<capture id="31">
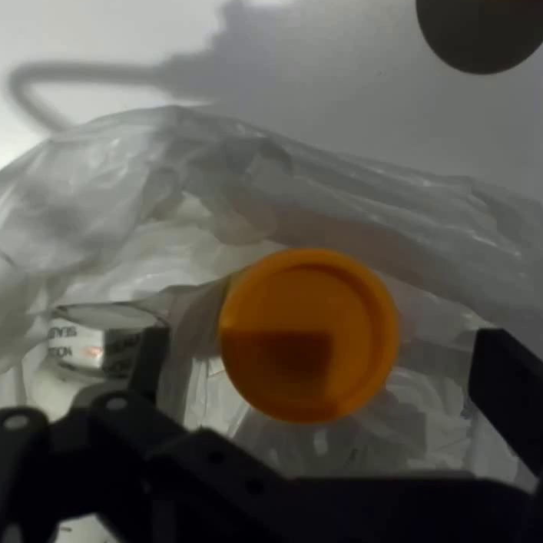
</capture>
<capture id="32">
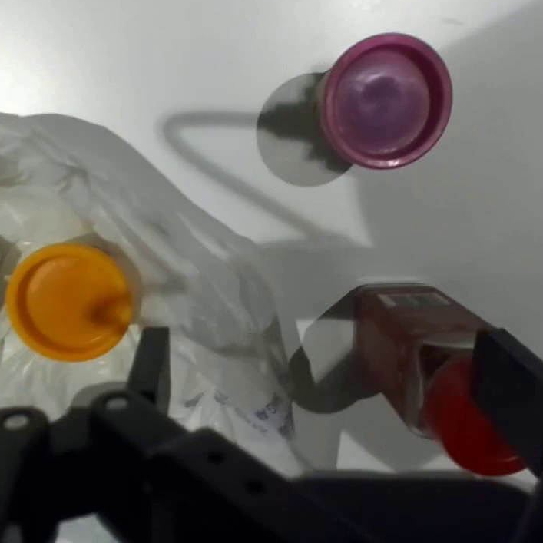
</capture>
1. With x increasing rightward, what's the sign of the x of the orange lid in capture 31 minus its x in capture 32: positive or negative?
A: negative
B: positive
B: positive
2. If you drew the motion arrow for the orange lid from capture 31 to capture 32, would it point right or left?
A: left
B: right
A: left
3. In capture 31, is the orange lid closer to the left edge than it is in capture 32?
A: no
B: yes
A: no
